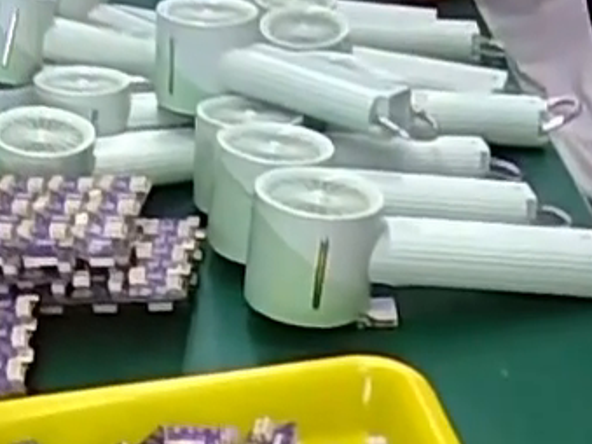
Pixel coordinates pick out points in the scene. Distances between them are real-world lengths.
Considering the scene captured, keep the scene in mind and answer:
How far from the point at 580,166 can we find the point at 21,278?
66.3cm

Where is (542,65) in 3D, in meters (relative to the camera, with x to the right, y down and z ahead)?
(0.232, -0.148, 1.079)

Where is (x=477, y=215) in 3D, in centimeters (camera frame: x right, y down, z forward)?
(9.2, -0.3, 57.2)

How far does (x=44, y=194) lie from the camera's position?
0.560 meters

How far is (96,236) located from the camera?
52.2 cm

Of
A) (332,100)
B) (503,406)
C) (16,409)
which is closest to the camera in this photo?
(16,409)

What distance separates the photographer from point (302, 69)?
25.22 inches

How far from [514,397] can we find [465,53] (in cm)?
38.1

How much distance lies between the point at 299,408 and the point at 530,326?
0.135m

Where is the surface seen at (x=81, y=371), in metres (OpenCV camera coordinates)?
(-0.107, 0.075, 0.536)

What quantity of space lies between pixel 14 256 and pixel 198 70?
18.4 centimetres

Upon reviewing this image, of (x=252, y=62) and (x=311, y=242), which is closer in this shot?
(x=311, y=242)

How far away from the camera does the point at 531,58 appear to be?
1.072 meters

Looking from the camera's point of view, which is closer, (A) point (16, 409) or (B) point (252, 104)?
(A) point (16, 409)

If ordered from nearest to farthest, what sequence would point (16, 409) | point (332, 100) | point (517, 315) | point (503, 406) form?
point (16, 409) < point (503, 406) < point (517, 315) < point (332, 100)

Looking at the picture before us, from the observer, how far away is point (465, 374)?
514mm

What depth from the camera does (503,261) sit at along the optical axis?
546mm

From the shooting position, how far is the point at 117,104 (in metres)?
0.677

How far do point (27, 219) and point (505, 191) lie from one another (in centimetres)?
26.0

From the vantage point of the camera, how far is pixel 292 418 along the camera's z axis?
1.524ft

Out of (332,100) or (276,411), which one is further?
(332,100)

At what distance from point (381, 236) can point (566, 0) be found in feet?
1.954

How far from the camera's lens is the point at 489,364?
516mm
